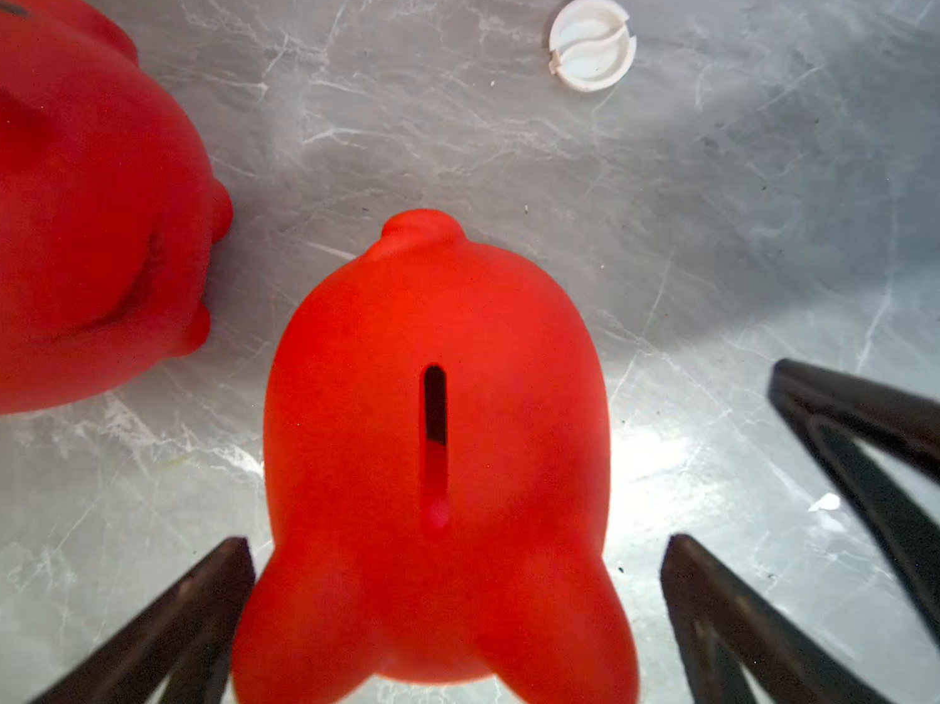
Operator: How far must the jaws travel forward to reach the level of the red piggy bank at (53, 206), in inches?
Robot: 1.7 inches.
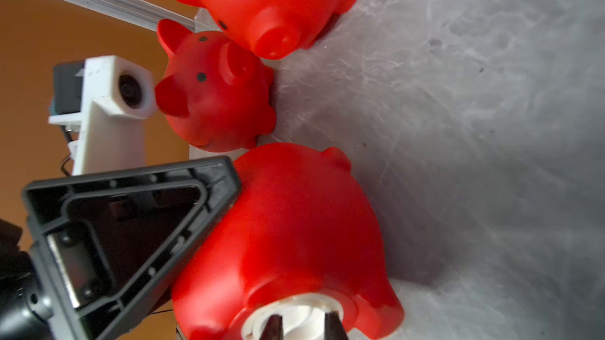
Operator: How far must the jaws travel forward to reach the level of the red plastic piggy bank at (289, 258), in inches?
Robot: 0.3 inches.
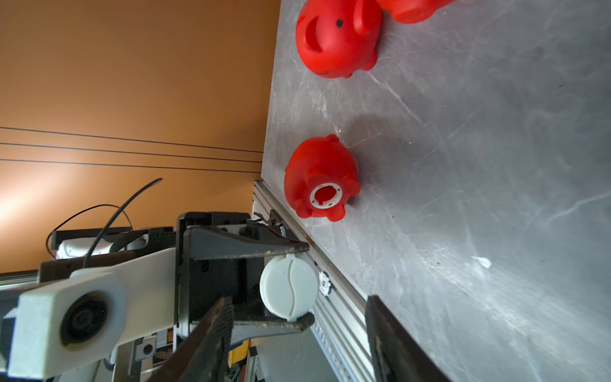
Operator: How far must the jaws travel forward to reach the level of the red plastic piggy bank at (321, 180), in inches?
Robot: 7.2 inches.
